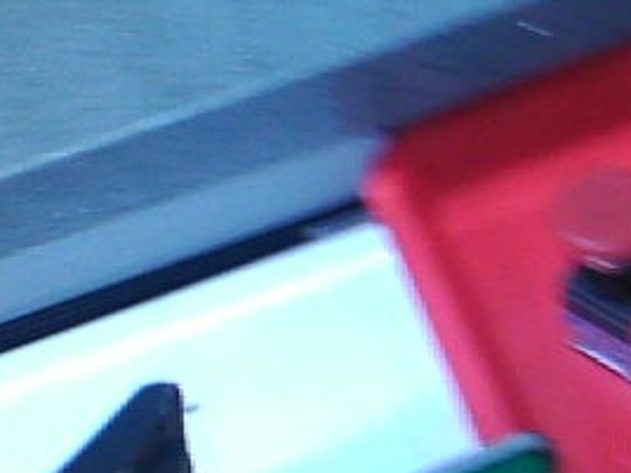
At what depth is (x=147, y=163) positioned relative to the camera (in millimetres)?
449

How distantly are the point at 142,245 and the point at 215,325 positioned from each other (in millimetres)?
47

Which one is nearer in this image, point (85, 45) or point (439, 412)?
point (439, 412)

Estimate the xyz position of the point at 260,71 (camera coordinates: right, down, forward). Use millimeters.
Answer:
(-21, -63, 445)

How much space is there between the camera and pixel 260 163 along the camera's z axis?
18.14 inches

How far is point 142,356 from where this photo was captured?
0.494m

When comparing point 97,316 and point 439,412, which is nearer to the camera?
point 439,412

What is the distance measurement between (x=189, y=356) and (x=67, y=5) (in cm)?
16.1

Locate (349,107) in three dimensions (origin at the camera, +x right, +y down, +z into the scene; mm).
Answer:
(13, -51, 451)

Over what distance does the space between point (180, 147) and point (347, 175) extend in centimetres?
8.2

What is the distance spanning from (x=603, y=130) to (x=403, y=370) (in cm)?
13.9

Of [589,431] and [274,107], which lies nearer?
[589,431]

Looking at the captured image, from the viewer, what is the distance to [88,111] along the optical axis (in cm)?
45.4

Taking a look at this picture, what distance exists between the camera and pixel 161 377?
19.04 inches

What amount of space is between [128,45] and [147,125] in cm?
5.3

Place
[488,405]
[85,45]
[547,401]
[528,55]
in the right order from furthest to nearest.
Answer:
[85,45] → [528,55] → [547,401] → [488,405]

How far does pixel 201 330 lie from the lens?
0.495 metres

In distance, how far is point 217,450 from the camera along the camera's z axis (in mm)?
454

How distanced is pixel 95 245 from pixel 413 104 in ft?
0.478

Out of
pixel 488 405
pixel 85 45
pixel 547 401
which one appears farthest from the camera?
pixel 85 45

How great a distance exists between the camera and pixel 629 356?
40.6cm

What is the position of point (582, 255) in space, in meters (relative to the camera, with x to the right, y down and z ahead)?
(0.088, 0.006, 0.379)

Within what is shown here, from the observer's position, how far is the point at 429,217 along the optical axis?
1.589ft
